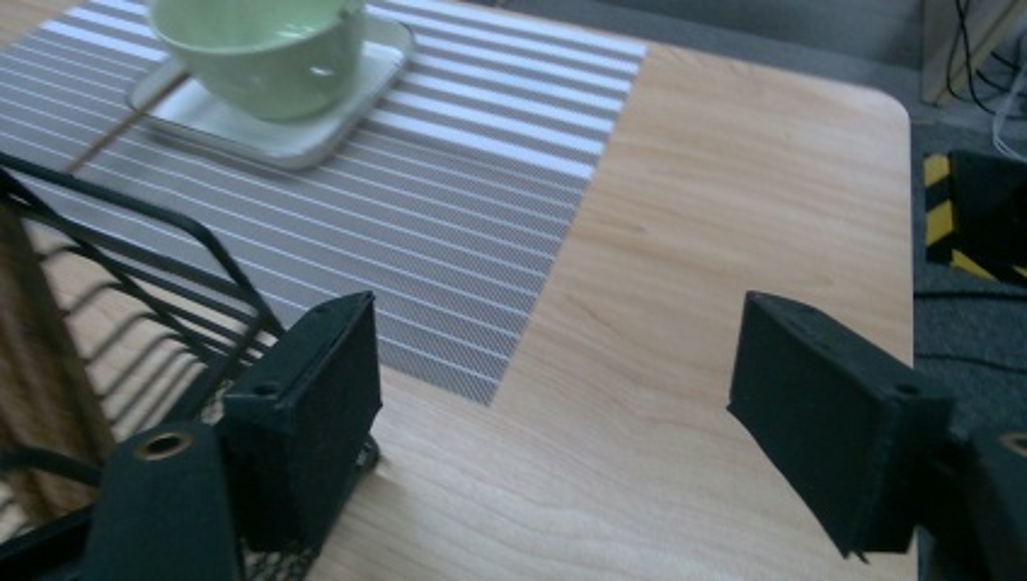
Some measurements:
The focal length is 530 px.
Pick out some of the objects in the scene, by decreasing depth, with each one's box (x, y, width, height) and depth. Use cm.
black and yellow object: [923, 153, 104, 133], 106.7 cm
white square plate: [128, 15, 286, 154], 34.5 cm
gray striped placemat: [0, 0, 644, 404], 30.3 cm
green bowl: [148, 0, 218, 121], 28.0 cm

